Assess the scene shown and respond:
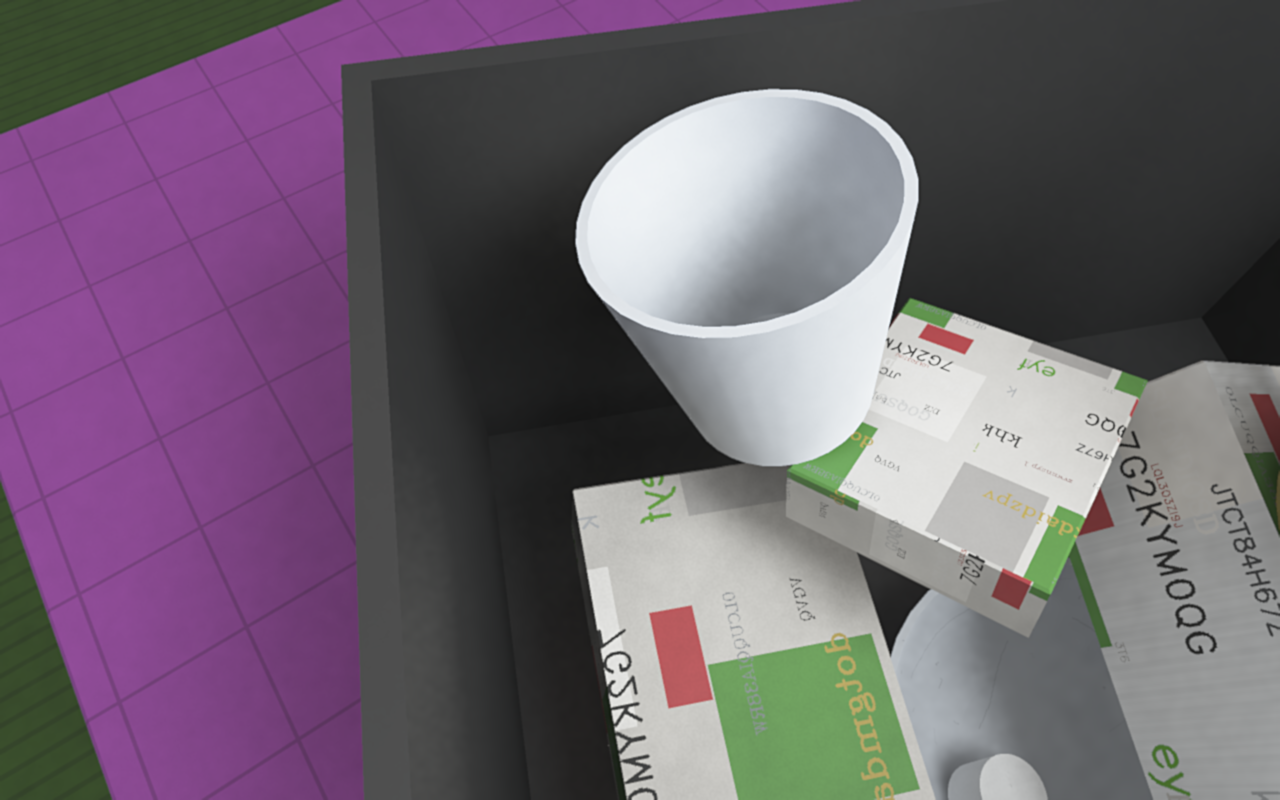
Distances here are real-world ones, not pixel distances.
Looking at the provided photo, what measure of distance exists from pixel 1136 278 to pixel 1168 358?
0.06 m

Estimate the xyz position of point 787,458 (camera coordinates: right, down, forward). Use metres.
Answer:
(0.044, 0.017, 0.256)

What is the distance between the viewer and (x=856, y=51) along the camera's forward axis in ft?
0.87

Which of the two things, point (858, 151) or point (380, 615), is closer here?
point (380, 615)

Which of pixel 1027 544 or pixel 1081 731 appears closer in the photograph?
pixel 1027 544

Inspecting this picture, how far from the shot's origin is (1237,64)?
301 millimetres

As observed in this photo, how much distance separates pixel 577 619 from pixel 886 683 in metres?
0.14

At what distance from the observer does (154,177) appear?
518mm

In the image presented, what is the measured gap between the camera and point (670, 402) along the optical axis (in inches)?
17.14

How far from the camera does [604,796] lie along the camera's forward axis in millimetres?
350

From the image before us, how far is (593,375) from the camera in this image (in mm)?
399

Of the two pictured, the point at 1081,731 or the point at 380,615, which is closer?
the point at 380,615

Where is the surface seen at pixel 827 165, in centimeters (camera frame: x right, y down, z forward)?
(5.2, -6.4, 23.8)

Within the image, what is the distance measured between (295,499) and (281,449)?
2.9 cm

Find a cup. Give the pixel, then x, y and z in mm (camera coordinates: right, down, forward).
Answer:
[757,252], at (37, -46, 271)

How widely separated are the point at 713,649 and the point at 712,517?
0.158 ft

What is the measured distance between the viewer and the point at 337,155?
0.53 metres

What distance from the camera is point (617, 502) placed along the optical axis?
0.32 m
